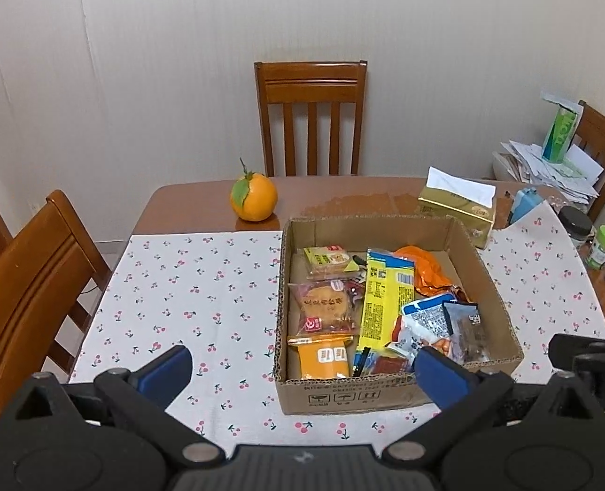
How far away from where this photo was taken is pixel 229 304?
0.454m

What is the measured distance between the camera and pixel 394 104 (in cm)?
122.9

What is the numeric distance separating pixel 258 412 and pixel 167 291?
229 mm

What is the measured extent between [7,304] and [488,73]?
1.564 meters

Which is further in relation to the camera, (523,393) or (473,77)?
(473,77)

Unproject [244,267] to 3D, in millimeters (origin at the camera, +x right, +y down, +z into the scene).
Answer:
(-84, 32, 509)

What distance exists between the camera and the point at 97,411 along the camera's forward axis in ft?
0.257

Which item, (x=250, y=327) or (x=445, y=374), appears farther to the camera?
(x=250, y=327)

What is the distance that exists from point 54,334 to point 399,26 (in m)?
1.313

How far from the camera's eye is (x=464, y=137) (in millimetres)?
1302

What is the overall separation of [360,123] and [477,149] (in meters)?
0.561

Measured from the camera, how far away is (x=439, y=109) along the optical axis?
1.231m

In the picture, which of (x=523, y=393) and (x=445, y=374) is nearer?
(x=523, y=393)

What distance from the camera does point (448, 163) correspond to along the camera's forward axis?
1386 millimetres

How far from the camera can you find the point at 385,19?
1.017 metres

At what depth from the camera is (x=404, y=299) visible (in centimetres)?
41.4

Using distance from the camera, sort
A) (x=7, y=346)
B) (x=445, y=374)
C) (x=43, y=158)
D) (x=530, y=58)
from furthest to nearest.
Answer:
(x=43, y=158)
(x=530, y=58)
(x=7, y=346)
(x=445, y=374)

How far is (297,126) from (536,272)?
98.4cm

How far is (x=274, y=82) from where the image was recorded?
1.110 metres

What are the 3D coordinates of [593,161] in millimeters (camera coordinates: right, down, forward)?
(1180, -367, 1023)

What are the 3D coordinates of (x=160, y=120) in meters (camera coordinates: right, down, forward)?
(-0.557, -0.499, 1.244)

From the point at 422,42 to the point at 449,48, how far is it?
0.360 feet

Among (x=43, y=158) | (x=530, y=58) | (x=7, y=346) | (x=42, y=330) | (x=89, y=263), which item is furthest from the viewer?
(x=43, y=158)
